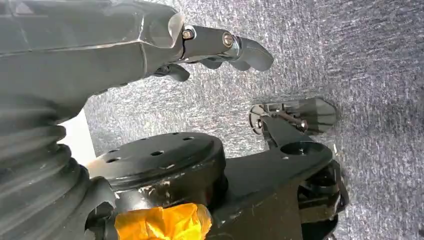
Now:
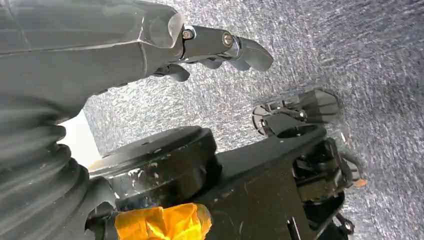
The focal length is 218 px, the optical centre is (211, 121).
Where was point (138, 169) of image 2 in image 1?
[150, 186]
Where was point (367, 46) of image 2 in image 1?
[376, 63]
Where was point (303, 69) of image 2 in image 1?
[308, 75]
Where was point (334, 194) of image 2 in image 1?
[331, 218]
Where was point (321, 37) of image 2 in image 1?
[331, 46]
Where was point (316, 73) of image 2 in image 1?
[320, 81]
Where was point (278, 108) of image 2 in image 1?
[277, 111]
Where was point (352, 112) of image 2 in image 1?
[348, 125]
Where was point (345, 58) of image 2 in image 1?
[352, 71]
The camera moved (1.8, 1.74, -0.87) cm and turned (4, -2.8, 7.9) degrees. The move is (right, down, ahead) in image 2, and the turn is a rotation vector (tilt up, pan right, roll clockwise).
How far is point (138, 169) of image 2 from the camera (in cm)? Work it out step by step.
Match in image 1: (150, 186)
Lens distortion: small
With the camera's turn undone = (150, 186) rotated by (-4, 2.8, -7.9) degrees = (171, 209)
Disparity in y = 209 - 169 = 40 px
Pixels from centre = 209 - 121 = 88 px
Depth = (focal length · move down - pixels from centre · move ahead) / disparity = (218 · 1.74 - 88 · (-0.87)) / 40 = (379.32 - (-76.56)) / 40 = 455.88 / 40 = 11.4 cm
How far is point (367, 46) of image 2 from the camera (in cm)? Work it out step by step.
Match in image 1: (376, 63)
Lens distortion: small
With the camera's turn undone = (376, 63) rotated by (-4, 2.8, -7.9) degrees = (381, 54)
Disparity in x = 381 - 367 = 14 px
Pixels from centre = 381 - 211 = 170 px
Depth = (focal length · move right - pixels from centre · move ahead) / disparity = (218 · 1.8 - 170 · (-0.87)) / 14 = (392.4 - (-147.9)) / 14 = 540.3 / 14 = 38.6 cm
